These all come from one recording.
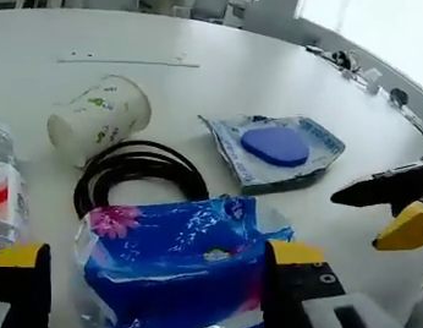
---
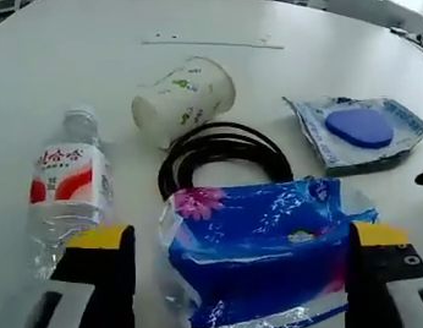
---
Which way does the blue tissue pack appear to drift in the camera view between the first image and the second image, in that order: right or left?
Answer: Right.
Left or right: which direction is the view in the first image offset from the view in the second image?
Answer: Right.
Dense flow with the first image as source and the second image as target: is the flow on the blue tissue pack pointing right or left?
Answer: Right.
